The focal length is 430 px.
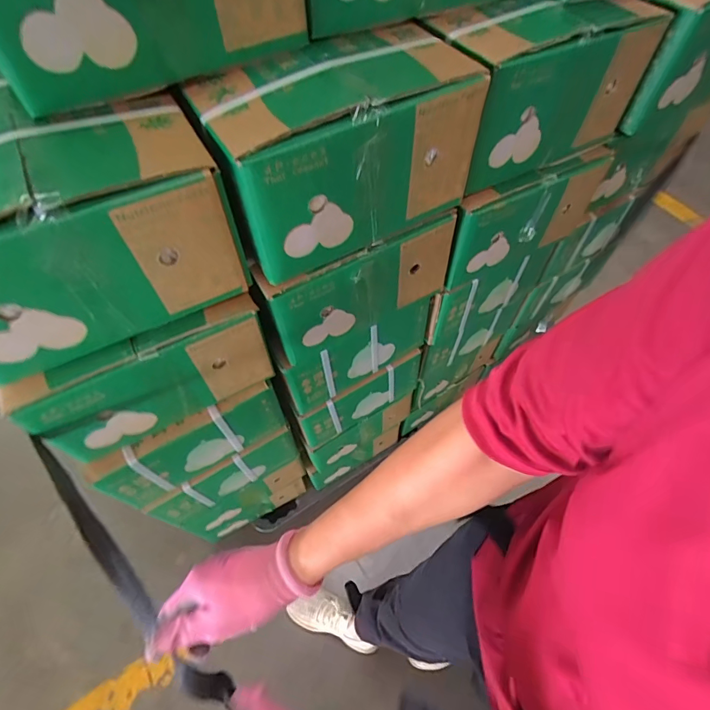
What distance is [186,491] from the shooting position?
2.397ft

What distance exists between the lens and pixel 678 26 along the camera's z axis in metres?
0.537

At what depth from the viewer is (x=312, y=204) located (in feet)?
1.404

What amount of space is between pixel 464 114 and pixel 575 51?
0.543 feet

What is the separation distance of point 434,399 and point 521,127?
764 mm

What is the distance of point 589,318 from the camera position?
26.4 cm

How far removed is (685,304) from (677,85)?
0.633 meters

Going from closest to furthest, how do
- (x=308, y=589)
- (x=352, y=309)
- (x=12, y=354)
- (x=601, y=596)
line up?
(x=601, y=596) → (x=308, y=589) → (x=12, y=354) → (x=352, y=309)

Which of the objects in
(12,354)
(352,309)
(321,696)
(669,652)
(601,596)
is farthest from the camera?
(321,696)

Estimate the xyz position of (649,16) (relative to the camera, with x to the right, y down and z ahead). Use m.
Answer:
(0.350, -0.403, 0.513)

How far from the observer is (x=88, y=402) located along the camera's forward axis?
470mm

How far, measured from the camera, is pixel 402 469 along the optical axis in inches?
13.71

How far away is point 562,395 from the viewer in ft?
0.864

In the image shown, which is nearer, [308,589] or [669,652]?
[669,652]

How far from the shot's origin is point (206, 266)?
437mm

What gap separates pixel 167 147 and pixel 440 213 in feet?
1.066

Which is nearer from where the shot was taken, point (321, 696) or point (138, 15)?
point (138, 15)

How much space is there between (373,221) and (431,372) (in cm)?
54.7

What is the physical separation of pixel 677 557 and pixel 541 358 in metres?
0.132

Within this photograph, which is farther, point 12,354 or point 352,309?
point 352,309

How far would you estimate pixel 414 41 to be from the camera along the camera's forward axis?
454 mm

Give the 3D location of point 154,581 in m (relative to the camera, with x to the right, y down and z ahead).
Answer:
(-0.554, 0.624, 1.187)

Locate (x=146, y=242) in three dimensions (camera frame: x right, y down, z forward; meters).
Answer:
(-0.185, -0.100, 0.381)
